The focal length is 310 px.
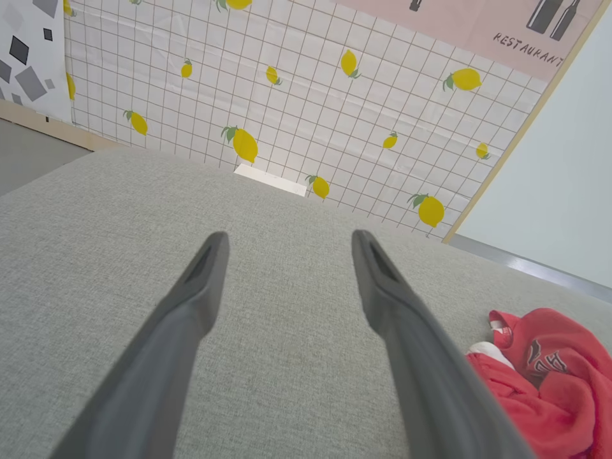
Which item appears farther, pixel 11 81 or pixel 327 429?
pixel 11 81

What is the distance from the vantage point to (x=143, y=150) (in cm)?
42.9

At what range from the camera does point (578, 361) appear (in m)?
0.232

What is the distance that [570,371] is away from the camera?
0.233 m

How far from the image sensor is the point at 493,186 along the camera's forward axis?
3.535 ft

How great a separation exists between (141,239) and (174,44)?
0.732m

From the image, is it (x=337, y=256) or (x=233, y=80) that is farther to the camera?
(x=233, y=80)

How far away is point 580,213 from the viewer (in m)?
1.111

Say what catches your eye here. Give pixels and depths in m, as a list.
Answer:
- gridded lemon-print panel (317,95): 0.809 m
- garment (559,382): 0.225 m

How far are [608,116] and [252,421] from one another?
127.4 centimetres

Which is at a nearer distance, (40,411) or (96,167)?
(40,411)

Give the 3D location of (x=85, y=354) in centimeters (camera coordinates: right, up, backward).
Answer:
(-13.5, -7.8, -18.0)

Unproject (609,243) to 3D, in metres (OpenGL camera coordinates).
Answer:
(1.082, -0.049, -1.163)

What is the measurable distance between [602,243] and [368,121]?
3.319 ft

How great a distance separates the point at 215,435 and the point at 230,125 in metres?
0.835

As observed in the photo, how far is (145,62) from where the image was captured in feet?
2.615

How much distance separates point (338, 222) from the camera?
1.343 ft

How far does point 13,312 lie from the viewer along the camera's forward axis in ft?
0.603
